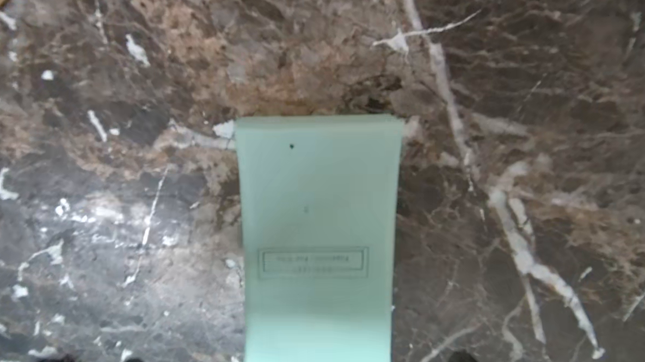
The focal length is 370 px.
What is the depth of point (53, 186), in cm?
12.6
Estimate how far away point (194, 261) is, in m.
0.133
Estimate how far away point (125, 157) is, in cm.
12.4
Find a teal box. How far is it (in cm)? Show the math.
Location: (317, 166)
Edges: (243, 244), (393, 241)
Size in the image = √((393 - 243)² + (244 - 241)²) = 150 px
Actual size ≈ 4.7 cm
Distance from the camera = focal length · actual size / size in the image = 370 · 4.7 / 150 = 11.6 cm
